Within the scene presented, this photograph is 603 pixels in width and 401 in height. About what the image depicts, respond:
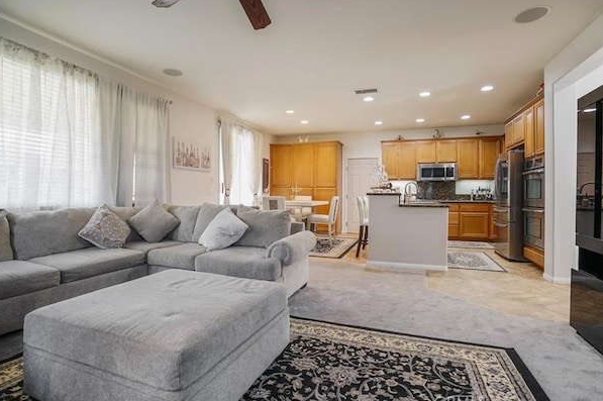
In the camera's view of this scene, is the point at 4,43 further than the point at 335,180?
No

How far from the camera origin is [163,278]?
2.08 metres

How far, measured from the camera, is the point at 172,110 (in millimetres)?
4718

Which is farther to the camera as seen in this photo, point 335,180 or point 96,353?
point 335,180

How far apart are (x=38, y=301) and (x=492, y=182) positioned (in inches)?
321

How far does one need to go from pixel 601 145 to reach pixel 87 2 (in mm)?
3989

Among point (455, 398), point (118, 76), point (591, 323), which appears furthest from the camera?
point (118, 76)

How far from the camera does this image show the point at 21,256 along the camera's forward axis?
2571 millimetres

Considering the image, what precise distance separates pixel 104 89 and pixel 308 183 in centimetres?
506

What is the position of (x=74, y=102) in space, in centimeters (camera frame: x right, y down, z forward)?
(-249, -108, 330)

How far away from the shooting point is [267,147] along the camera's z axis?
8068 millimetres

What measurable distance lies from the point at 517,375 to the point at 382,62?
10.7 feet

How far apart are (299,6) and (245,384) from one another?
274 centimetres

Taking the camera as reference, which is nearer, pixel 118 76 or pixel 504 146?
pixel 118 76

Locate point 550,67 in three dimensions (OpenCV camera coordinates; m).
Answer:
(2.94, -1.57, 3.68)

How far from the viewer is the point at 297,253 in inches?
114

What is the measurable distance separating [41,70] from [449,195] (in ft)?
25.3

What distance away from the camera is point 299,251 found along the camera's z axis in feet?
9.66

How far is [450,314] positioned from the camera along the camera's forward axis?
271cm

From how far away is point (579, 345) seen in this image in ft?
7.15

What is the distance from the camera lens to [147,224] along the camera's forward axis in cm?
351

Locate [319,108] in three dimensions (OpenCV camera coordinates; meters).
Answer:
(0.34, -1.73, 5.76)

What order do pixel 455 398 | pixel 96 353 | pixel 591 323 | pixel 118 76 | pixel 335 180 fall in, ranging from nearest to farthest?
pixel 96 353 < pixel 455 398 < pixel 591 323 < pixel 118 76 < pixel 335 180
